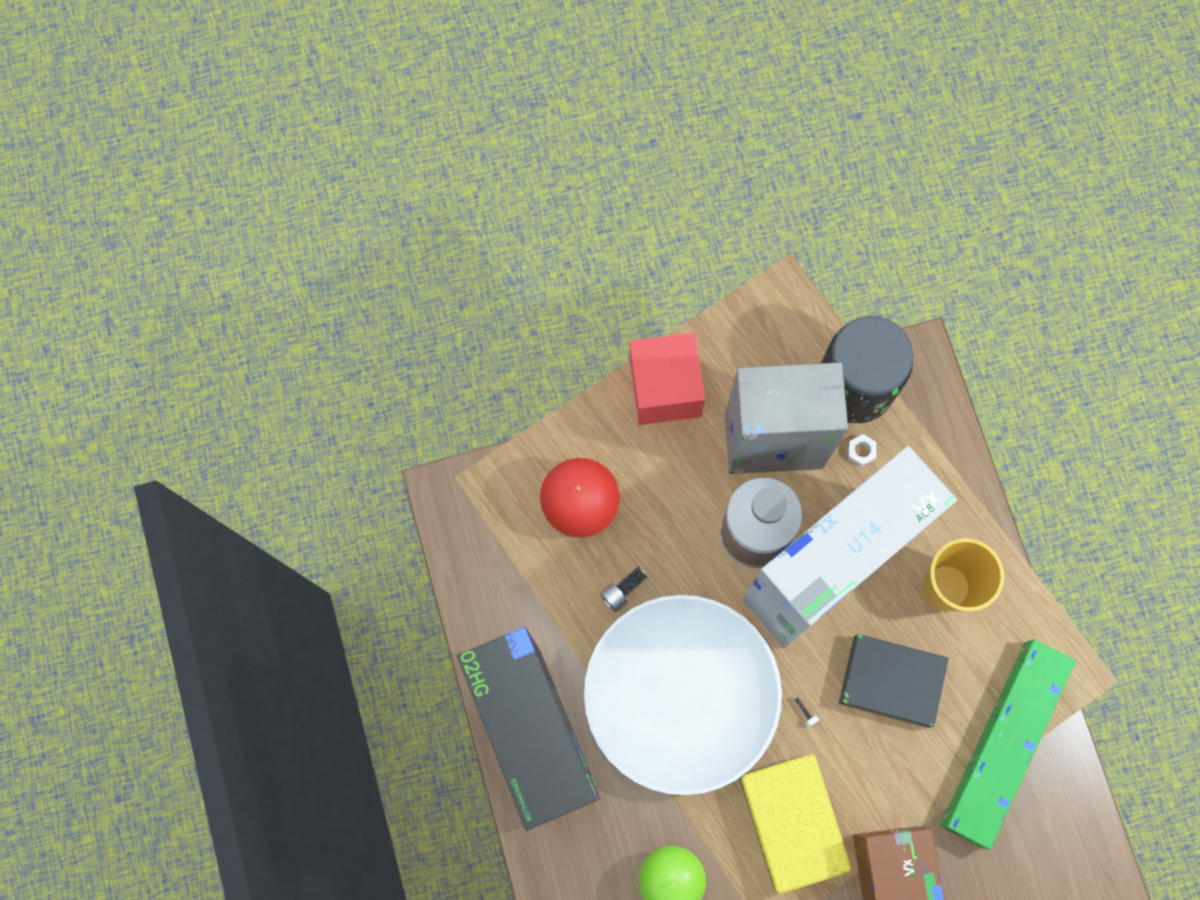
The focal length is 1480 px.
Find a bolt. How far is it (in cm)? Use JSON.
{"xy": [622, 589], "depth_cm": 140.4}
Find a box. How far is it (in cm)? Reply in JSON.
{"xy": [1007, 744], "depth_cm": 134.9}
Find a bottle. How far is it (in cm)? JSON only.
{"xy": [760, 522], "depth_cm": 129.7}
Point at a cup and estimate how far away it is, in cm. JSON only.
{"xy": [963, 577], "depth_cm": 141.6}
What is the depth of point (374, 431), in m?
2.094
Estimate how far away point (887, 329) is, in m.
1.359
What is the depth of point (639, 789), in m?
1.382
